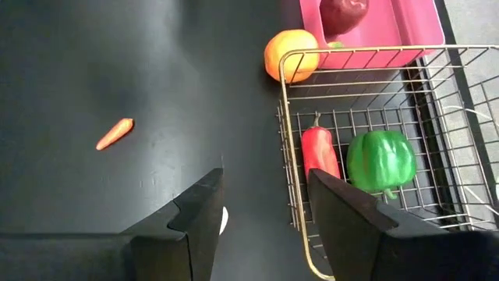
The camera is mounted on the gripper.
In a sideways sweep starting at the far right edge of the camera view, does the gripper line up with the red pepper at column 320, row 152 after or before its current spot?
A: before B: after

A

Would shoving the green pepper at column 380, row 159 rightward bring it closer to the middle of the picture?
A: no B: yes

A

Assuming grippers parked at each side edge of the image and the closer one picks things up, will the left gripper pick up the green pepper at column 380, row 159?
A: no B: yes

A

